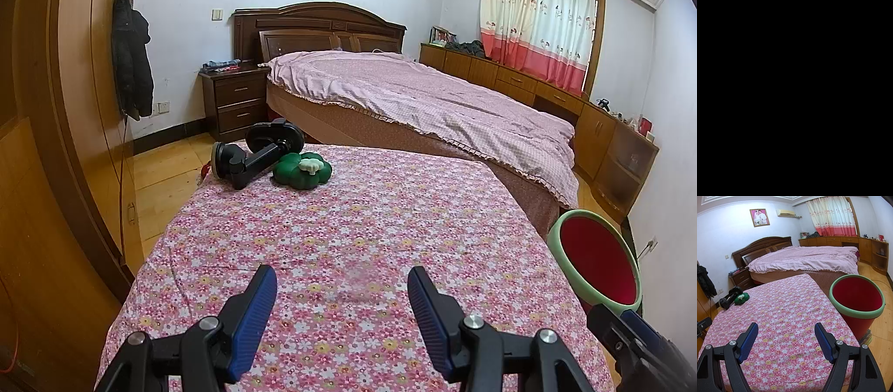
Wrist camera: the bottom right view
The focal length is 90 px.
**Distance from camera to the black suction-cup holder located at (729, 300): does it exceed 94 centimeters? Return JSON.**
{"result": false}

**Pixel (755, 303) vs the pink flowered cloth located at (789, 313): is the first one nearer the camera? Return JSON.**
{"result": false}

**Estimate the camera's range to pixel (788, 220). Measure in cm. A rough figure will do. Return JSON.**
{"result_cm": 268}

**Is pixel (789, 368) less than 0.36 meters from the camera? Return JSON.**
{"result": true}

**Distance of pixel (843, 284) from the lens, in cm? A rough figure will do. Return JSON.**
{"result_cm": 39}

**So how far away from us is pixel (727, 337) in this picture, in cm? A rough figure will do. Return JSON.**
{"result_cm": 25}

